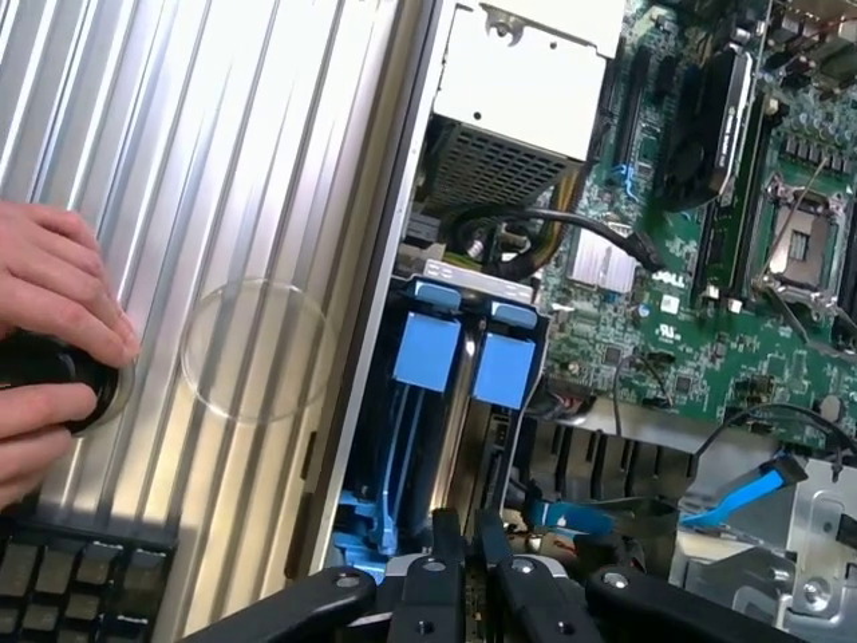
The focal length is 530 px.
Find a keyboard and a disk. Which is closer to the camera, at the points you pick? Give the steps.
Keyboard: pixel (75, 575), depth ≈ 28.9 cm
Disk: pixel (255, 351), depth ≈ 34.3 cm
Comparison: 28.9 < 34.3
Answer: keyboard
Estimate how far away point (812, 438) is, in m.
0.40
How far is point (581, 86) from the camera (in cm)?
20.4
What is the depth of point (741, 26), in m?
0.32
